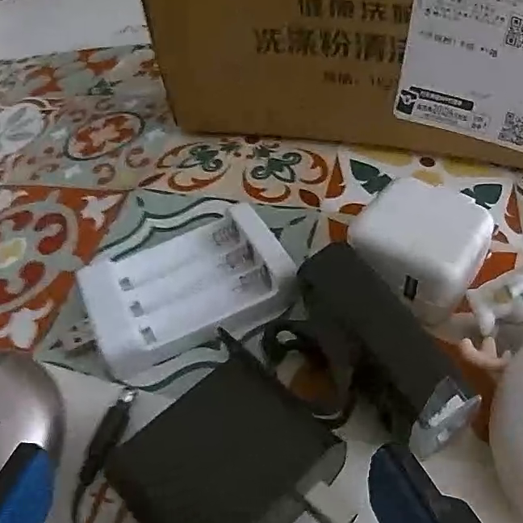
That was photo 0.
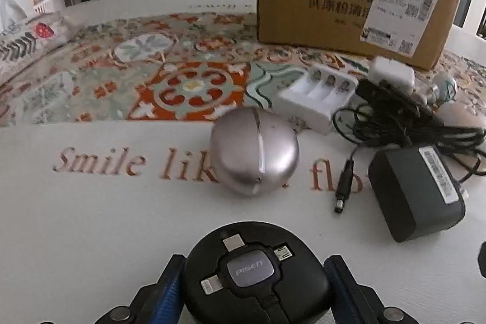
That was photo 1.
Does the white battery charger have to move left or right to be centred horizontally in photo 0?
Right.
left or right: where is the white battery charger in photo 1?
Right.
